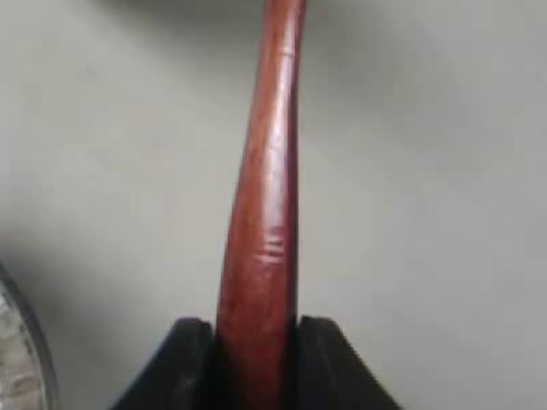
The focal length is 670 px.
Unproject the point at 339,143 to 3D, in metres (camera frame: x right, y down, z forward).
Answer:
(0.026, -0.024, 0.266)

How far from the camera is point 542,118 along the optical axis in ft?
1.07

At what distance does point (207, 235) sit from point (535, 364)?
18.3cm

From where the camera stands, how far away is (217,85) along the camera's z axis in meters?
0.24

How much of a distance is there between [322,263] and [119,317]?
0.08 meters

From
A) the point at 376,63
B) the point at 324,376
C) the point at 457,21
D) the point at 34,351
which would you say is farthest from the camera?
the point at 457,21

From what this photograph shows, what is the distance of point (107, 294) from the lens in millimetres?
221

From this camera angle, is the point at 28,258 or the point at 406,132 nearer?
the point at 28,258

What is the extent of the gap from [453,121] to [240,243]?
0.705ft

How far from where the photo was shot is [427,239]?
0.954 ft

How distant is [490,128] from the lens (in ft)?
1.01

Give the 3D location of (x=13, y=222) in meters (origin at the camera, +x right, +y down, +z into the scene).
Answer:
(-0.080, 0.005, 0.206)

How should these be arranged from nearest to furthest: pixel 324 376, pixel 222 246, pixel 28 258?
1. pixel 324 376
2. pixel 28 258
3. pixel 222 246

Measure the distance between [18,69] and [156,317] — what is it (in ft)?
0.30

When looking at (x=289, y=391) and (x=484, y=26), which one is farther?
(x=484, y=26)

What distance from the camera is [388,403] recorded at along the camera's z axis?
9.0 cm

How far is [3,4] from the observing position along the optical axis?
202 mm

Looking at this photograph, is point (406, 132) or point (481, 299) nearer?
point (406, 132)

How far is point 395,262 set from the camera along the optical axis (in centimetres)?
28.2

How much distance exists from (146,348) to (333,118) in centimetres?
11.2

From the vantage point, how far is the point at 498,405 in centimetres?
31.5

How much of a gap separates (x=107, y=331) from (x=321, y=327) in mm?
128

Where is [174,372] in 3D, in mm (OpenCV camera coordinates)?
(-14, 23, 95)
